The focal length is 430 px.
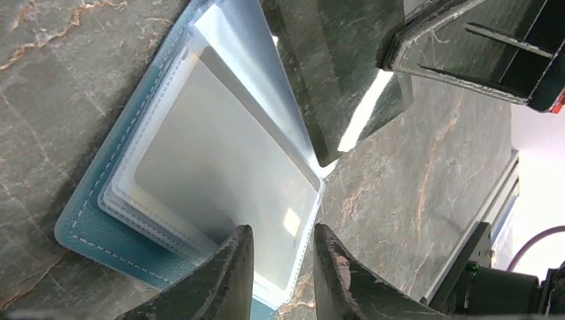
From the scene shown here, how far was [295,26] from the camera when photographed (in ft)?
0.461

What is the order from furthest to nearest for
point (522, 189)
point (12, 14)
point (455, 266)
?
point (522, 189) > point (455, 266) > point (12, 14)

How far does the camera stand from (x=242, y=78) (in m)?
0.154

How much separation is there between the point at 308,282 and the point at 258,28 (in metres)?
0.122

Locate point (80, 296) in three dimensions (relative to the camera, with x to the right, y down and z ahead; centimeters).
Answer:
(-5.8, 3.9, 12.0)

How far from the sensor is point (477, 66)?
19.3 centimetres

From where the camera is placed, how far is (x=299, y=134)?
0.605 ft

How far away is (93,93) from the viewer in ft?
0.399

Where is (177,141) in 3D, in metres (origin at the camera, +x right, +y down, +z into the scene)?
(-0.032, -0.005, 0.131)

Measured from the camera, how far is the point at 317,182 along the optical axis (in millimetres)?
195

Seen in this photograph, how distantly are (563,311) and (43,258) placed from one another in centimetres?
35.8

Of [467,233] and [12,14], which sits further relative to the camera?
[467,233]

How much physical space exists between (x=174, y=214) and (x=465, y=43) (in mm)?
139

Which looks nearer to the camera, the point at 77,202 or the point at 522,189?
the point at 77,202

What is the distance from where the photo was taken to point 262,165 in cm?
16.2

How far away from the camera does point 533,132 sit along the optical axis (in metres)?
0.600

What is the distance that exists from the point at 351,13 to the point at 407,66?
0.118ft

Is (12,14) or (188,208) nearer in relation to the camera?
(12,14)

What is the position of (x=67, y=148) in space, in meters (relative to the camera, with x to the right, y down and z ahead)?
(-0.058, -0.003, 0.116)

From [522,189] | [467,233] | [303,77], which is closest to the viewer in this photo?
[303,77]

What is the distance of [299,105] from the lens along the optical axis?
0.160 meters

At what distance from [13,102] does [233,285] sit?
0.071 meters

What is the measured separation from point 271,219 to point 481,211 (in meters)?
0.384
